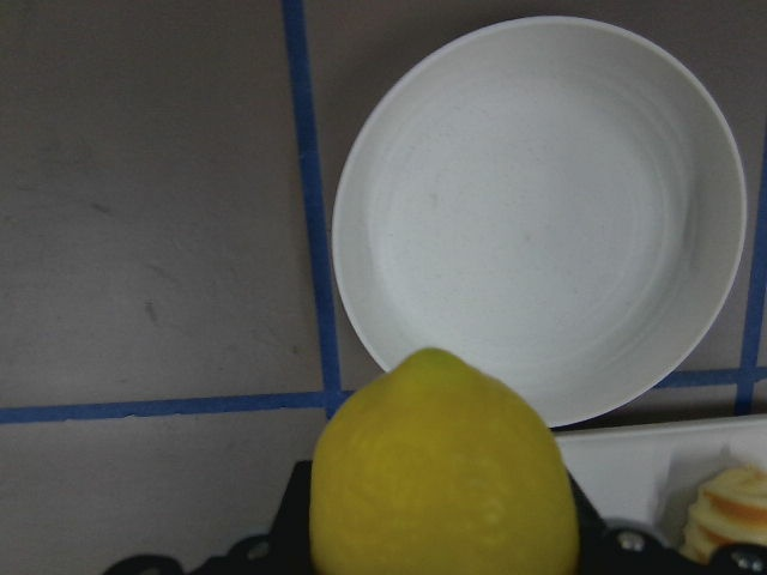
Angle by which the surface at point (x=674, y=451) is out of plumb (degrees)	89
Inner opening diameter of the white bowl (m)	0.190
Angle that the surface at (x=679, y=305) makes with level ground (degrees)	48
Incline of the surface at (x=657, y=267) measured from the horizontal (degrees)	12
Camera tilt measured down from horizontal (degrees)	73
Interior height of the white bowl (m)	0.024
